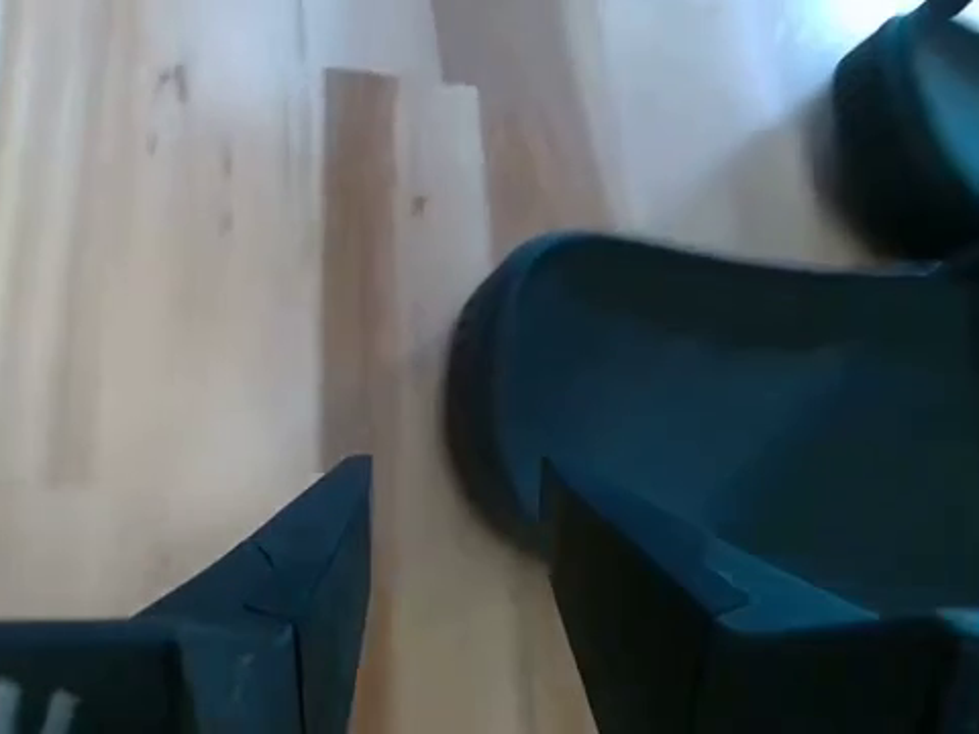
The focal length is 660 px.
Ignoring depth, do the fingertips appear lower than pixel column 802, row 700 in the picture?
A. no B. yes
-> A. no
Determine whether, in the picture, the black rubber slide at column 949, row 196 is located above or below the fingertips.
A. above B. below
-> A. above
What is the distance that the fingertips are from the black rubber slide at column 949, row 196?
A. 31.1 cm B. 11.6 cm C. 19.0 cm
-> C. 19.0 cm
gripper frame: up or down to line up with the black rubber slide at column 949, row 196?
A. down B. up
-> B. up
